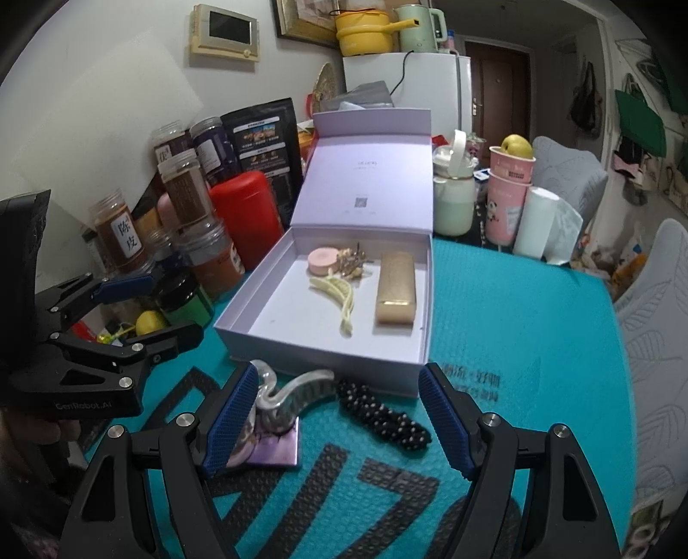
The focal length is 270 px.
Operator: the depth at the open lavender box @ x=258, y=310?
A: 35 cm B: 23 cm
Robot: A
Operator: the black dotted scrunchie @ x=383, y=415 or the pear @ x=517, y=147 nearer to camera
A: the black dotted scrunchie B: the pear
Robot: A
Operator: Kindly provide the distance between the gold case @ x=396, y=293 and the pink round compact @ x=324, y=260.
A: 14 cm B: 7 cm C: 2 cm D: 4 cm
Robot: A
